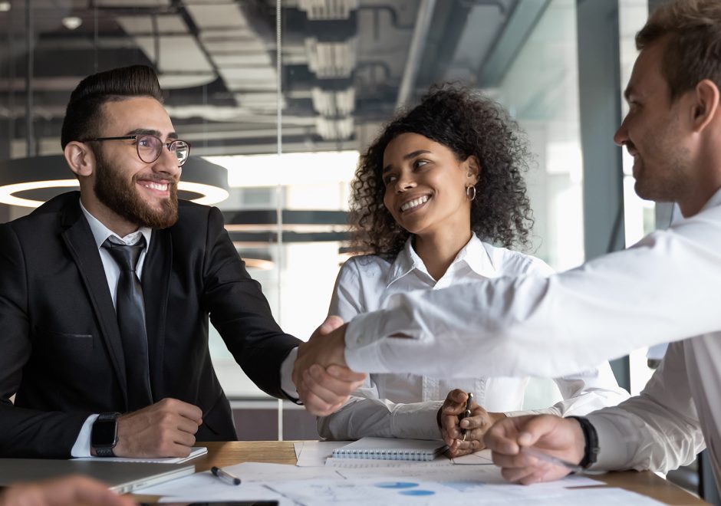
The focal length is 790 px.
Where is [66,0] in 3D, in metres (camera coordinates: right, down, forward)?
(-1.77, -1.52, 4.74)

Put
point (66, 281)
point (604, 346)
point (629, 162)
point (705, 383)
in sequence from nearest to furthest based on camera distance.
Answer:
point (604, 346) < point (705, 383) < point (66, 281) < point (629, 162)

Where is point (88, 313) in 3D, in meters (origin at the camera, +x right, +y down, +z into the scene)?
(-0.74, 0.16, 2.15)

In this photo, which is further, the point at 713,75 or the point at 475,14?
the point at 475,14

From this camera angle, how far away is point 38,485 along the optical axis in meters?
0.94

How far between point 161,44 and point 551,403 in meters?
3.08

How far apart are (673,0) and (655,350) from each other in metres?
2.62

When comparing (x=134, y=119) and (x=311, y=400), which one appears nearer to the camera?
(x=311, y=400)

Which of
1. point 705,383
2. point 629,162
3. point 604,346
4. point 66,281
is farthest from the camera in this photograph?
point 629,162

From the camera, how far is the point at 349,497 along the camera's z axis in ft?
3.93

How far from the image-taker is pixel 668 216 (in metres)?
4.35

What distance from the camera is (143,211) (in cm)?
235

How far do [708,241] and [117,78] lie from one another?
194cm

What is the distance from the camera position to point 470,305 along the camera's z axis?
117 cm

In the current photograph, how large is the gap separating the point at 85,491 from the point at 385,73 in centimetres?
393

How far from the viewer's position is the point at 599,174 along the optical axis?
15.1 feet

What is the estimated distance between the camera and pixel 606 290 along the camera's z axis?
117 cm

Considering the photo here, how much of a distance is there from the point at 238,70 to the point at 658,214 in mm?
2553

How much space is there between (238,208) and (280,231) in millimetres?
275

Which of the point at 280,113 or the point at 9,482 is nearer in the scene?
the point at 9,482

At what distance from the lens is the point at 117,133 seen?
2.49 m

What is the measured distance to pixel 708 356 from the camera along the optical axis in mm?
1405

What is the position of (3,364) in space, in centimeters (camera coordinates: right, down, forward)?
(-91, 28, 201)
